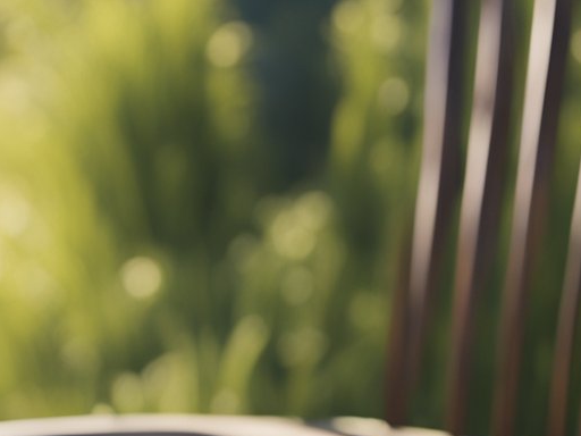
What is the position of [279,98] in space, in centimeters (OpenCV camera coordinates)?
(-3, -28, 273)

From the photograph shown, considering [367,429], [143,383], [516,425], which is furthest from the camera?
[143,383]

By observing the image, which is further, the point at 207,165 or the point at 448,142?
the point at 207,165

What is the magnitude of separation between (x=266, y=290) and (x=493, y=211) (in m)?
0.80

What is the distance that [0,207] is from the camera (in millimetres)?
2269

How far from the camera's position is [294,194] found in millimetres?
2494

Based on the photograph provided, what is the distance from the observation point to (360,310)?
176 cm

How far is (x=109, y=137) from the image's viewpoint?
2.07 m

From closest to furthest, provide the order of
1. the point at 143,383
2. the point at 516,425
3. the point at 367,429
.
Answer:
the point at 367,429
the point at 516,425
the point at 143,383

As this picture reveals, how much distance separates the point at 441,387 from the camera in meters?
1.56

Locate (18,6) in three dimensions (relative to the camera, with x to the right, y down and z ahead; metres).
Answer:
(-0.50, -0.39, 2.14)

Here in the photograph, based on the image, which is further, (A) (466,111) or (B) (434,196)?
(A) (466,111)

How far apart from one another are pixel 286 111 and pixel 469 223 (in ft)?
5.48

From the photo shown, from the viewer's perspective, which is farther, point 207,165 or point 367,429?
point 207,165

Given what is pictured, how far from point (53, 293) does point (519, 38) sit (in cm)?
87

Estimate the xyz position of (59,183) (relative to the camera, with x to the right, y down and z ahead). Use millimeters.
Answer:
(-410, -62, 2083)

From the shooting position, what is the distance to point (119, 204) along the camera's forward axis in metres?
2.05

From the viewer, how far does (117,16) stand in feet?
6.92

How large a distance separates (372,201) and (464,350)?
2.62 feet

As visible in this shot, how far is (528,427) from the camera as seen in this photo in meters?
1.47

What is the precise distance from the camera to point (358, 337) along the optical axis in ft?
5.81

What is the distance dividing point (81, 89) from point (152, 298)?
1.39 feet

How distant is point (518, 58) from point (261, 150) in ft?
2.18
